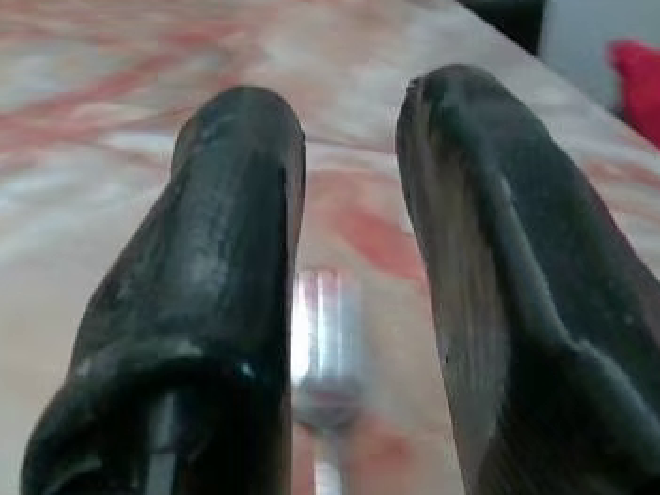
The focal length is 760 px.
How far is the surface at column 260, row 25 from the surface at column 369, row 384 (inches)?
about 15 in
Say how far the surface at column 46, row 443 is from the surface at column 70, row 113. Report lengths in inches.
about 14 in
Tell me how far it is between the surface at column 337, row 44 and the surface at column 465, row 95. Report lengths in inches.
about 17 in
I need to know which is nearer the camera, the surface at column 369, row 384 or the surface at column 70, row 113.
the surface at column 369, row 384
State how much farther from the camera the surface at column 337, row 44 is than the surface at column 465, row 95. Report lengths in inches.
about 16 in
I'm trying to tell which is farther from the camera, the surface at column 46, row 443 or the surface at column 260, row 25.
the surface at column 260, row 25
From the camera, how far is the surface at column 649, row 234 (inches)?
about 12 in
